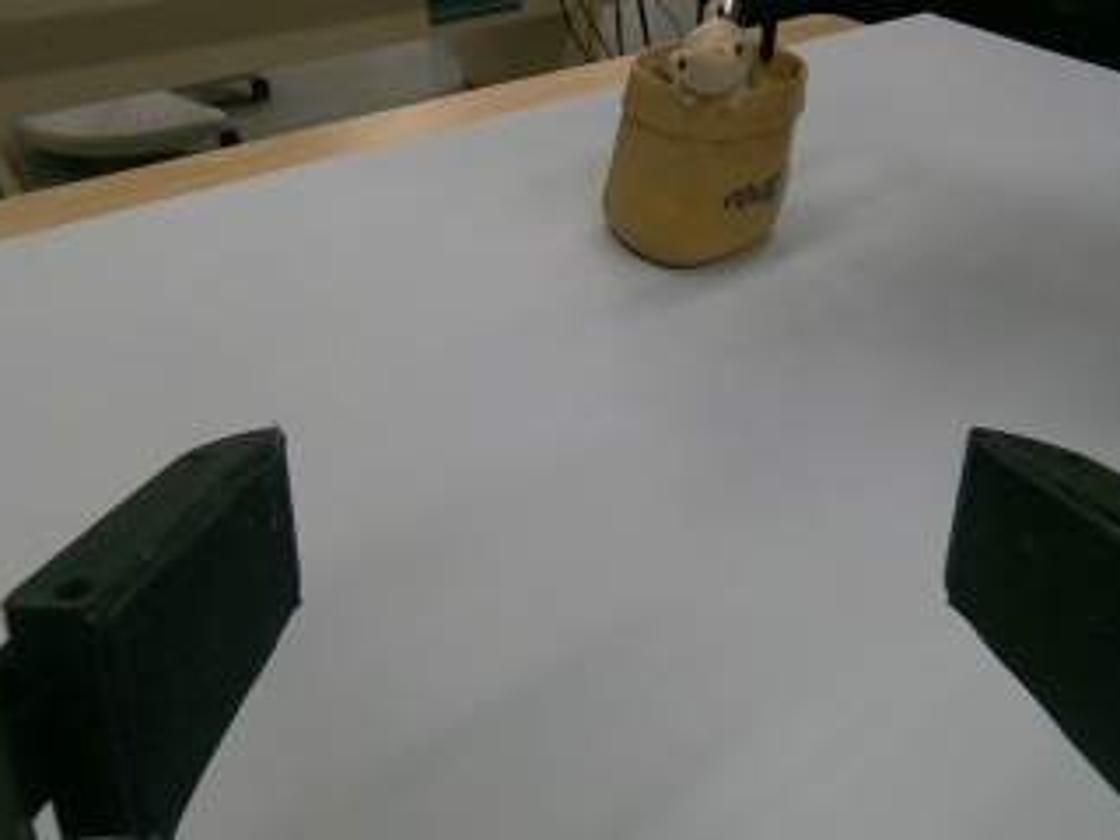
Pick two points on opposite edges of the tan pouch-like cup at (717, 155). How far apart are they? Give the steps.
Physical size: about 7.4 cm
Endpoints: (616, 134), (784, 169)
Size in the image = sqrt((784 - 616)^2 + (169 - 134)^2) = 172 px
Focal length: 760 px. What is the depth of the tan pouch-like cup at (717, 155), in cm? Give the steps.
Depth = focal length * physical size / size in the image = 760 * 7.4 / 172 = 32.7 cm
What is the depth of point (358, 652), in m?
0.207
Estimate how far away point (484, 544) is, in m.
0.234
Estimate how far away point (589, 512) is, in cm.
24.3
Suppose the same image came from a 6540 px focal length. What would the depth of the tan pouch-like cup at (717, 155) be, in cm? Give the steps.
Depth = focal length * physical size / size in the image = 6540 * 7.4 / 172 = 281.4 cm
